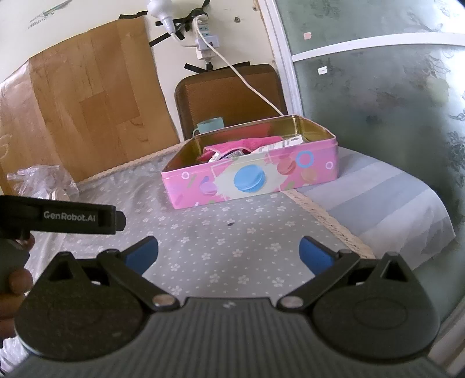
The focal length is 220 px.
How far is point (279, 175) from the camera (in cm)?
33.8
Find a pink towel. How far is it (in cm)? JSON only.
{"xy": [249, 144], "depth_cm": 46.1}
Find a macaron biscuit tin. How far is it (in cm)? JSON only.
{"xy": [191, 183], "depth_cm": 35.7}
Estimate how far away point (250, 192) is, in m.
0.355
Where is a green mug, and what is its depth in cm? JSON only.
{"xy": [215, 124], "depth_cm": 64.0}
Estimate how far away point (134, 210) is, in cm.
42.2
